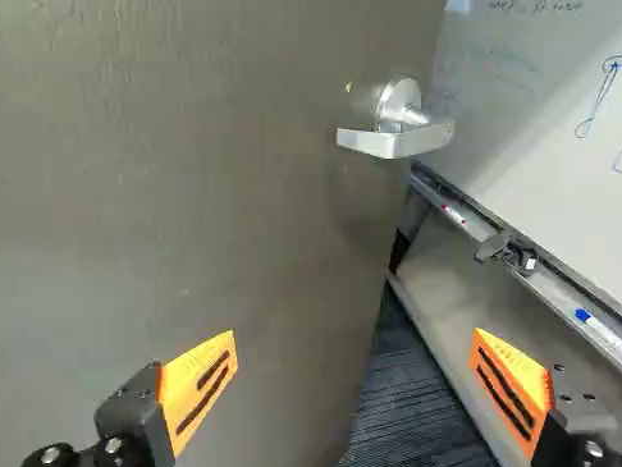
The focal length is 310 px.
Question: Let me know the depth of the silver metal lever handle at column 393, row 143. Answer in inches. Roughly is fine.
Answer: 11 in

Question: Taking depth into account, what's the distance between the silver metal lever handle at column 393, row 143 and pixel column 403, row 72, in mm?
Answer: 125 mm

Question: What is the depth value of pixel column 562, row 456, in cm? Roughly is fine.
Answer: 9 cm

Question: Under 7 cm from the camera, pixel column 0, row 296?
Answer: no

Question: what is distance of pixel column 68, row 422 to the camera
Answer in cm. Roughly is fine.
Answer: 22 cm

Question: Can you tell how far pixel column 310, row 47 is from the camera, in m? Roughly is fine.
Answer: 0.26 m

